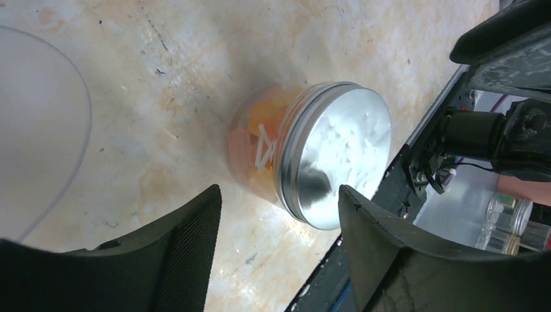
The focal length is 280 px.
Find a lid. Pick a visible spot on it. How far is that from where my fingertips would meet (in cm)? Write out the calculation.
Where the fingertips would meet: at (280, 192), depth ≈ 14.9 cm
Lid: at (335, 151), depth ≈ 14.4 cm
Ahead = object depth - fingertip depth = 14.4 - 14.9 = -0.5 cm
Right of the fingertips ≈ 2.8 cm
Down from the fingertips ≈ -2.2 cm
Distance = sqrt(ahead^2 + right^2 + down^2) = sqrt((-0.5)^2 + 2.8^2 + (-2.2)^2) = 3.6 cm
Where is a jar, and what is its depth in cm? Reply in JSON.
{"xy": [308, 136], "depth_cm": 13.1}
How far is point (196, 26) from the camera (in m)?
0.155
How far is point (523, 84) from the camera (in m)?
0.115
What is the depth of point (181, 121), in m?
0.161
